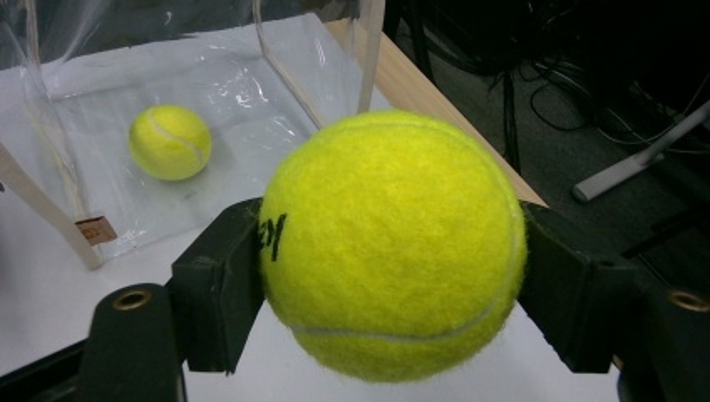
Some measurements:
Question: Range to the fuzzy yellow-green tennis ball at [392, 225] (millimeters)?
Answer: 71 millimeters

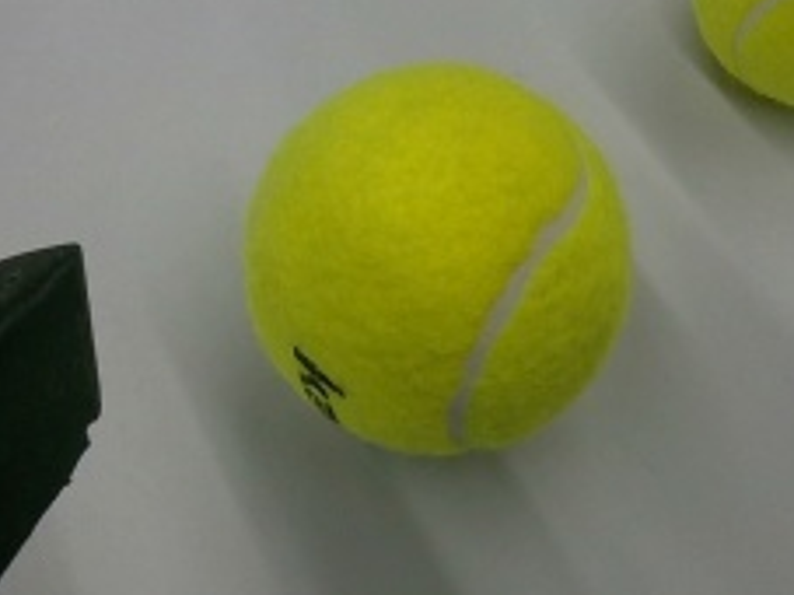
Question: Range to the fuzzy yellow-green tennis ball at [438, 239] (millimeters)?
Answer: 103 millimeters

